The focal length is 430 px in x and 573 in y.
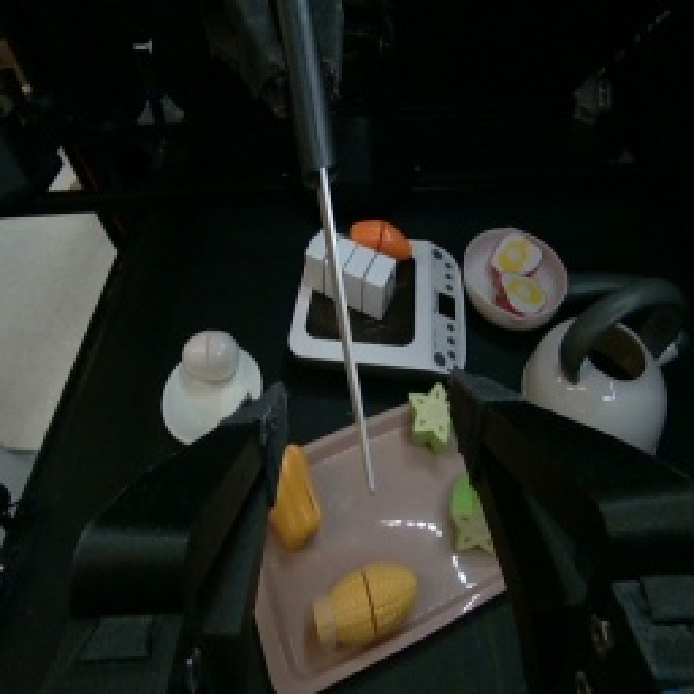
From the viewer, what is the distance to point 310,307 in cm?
50.1

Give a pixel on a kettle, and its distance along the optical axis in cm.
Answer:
(611, 367), 44.1 cm

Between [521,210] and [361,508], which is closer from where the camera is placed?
[361,508]

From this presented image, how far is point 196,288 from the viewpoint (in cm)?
56.2

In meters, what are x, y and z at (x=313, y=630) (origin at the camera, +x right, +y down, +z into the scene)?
(-0.026, 0.167, 0.334)

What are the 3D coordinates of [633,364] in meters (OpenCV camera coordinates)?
(0.287, 0.012, 0.422)

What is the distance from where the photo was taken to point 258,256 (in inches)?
23.52

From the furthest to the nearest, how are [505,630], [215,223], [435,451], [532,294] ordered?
[215,223]
[532,294]
[435,451]
[505,630]

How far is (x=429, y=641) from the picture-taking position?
1.108 feet

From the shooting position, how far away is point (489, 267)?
1.894 ft

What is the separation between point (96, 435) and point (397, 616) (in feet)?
1.089

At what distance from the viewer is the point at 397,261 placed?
552 millimetres

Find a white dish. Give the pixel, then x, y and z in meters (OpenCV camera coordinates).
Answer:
[204, 383], at (-0.147, 0.027, 0.440)

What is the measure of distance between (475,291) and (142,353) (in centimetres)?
40.8

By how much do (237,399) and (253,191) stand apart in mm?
304

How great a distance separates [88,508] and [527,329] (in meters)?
0.493

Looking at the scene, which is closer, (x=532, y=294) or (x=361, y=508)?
(x=361, y=508)

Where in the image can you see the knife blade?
[342,302]

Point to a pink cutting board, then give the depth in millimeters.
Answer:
[407,557], 370 millimeters

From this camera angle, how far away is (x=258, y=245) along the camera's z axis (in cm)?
60.9

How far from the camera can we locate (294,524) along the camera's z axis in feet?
1.168
